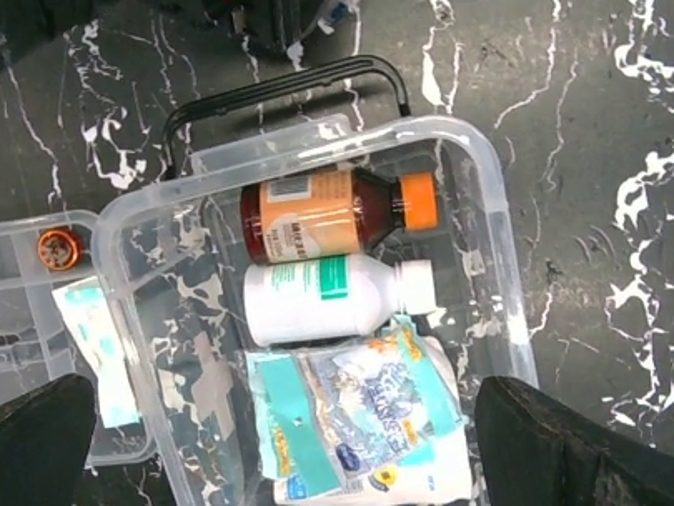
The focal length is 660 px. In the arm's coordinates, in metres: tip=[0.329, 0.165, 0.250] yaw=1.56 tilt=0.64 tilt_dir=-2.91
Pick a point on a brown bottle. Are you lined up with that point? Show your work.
Brown bottle: pixel (323, 212)
Spot straight below the gripper: (362, 250)
Gap right in the picture ≈ -0.019 m
Gap up in the picture ≈ 0.020 m
Picture right, in the arm's axes = (cos(yaw), sin(yaw)) = (cos(1.56), sin(1.56)) = (0.011, 1.000)
Picture up, in the arm's axes = (-sin(yaw), cos(yaw)) = (-1.000, 0.011)
Move = gap right × picture right + gap up × picture up = -0.019 × (0.011, 1.000) + 0.020 × (-1.000, 0.011) = (-0.020, -0.019) m
Goal = tip + move = (0.329, 0.165) + (-0.020, -0.019) = (0.309, 0.146) m
Distance to move = √((-0.020)² + (-0.019)²) = 0.028 m
Lined up (within 0.02 m)? 0.028 ≥ 0.02, so no
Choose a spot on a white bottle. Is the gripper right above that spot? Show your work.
White bottle: pixel (341, 295)
Spot straight below the gripper: (362, 250)
Gap right in the picture ≈ -0.010 m
Gap up in the picture ≈ -0.023 m
Picture right, in the arm's axes = (cos(yaw), sin(yaw)) = (cos(1.56), sin(1.56)) = (0.011, 1.000)
Picture up, in the arm's axes = (-sin(yaw), cos(yaw)) = (-1.000, 0.011)
Move = gap right × picture right + gap up × picture up = -0.010 × (0.011, 1.000) + (-0.023) × (-1.000, 0.011) = (0.023, -0.010) m
Goal = tip + move = (0.329, 0.165) + (0.023, -0.010) = (0.352, 0.155) m
Distance to move = √(0.023² + (-0.010)²) = 0.025 m
Lined up (within 0.02 m)? 0.025 ≥ 0.02, so no
